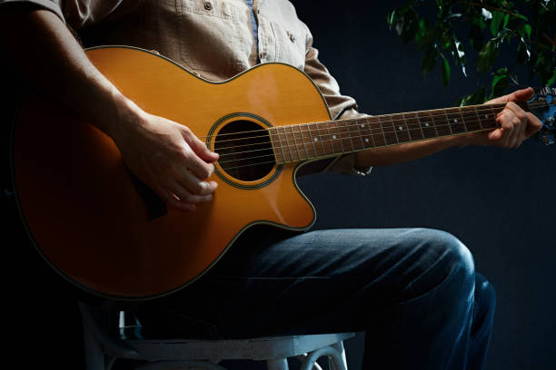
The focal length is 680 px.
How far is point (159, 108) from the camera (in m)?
0.960
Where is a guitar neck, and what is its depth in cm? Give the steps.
Position in the image: (378, 131)
Opposite edges: (273, 147), (527, 109)
Apparent span = √((527 - 273)² + (147 - 109)²) = 257 px
Actual span ≈ 42.0 cm
Depth = focal length · actual span / apparent span = 680 · 42.0 / 257 = 111.1 cm
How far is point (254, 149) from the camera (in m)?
1.029
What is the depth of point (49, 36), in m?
0.893
